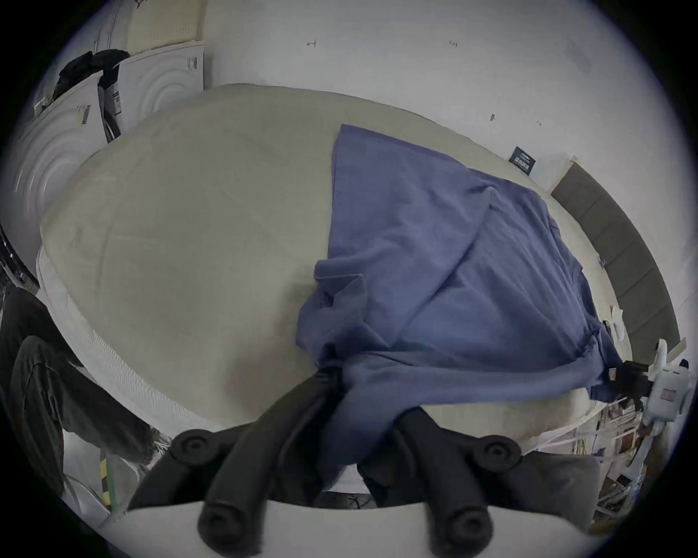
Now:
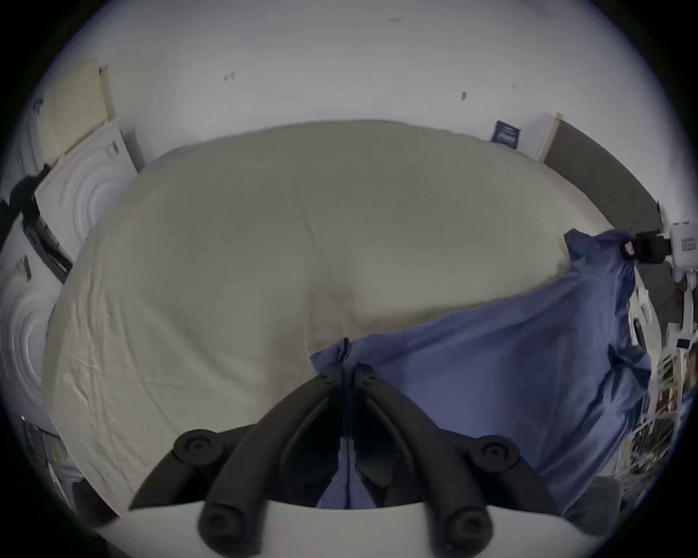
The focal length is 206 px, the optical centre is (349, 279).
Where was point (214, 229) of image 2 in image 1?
[288, 115]
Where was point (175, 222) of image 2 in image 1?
[254, 109]
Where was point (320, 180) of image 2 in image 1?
[364, 119]
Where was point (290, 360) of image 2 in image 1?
[327, 156]
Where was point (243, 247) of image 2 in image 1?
[308, 124]
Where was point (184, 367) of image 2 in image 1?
[249, 149]
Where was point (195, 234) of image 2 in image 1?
[272, 114]
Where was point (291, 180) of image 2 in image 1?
[344, 113]
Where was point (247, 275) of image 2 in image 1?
[310, 131]
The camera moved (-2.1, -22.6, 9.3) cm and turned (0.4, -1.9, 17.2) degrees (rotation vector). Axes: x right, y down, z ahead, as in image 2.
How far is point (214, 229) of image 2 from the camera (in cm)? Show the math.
In image 1: (288, 115)
Lens distortion: too large to triangulate
Depth ≈ 25.6 cm
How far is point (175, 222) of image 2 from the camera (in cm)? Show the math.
In image 1: (254, 109)
Lens distortion: too large to triangulate
Depth ≈ 27.3 cm
